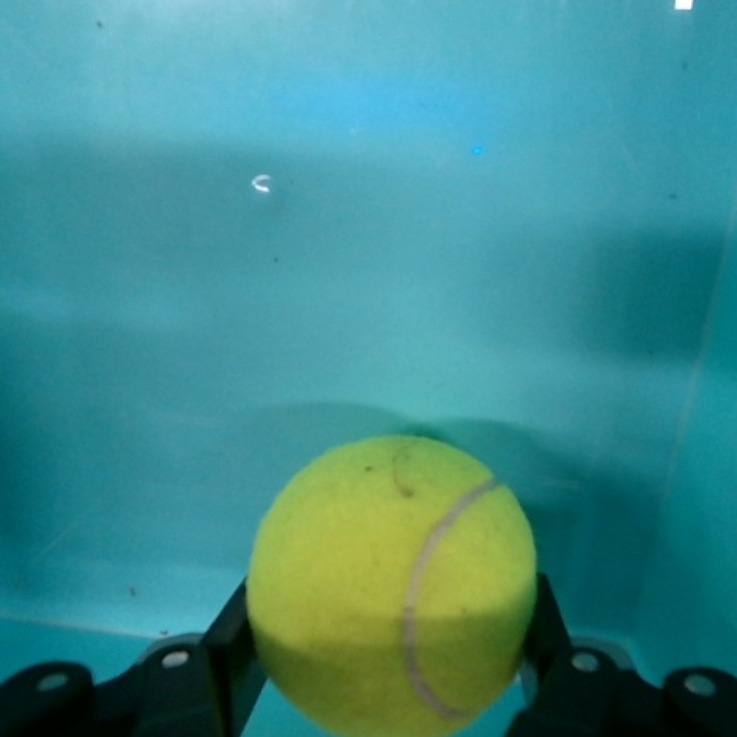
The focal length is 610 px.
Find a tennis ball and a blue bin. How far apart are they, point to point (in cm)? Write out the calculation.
Tennis ball: at (391, 586), depth ≈ 11.8 cm
Blue bin: at (611, 244), depth ≈ 14.1 cm
Offset across the image ≈ 8.7 cm
Depth offset = 14.1 − 11.8 = 2.3 cm
Total distance = √(offset across the image² + depth offset²) = √(8.7² + 2.3²) = 9.0 cm
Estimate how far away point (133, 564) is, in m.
0.193
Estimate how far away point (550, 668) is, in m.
0.113
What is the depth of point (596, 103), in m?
0.130
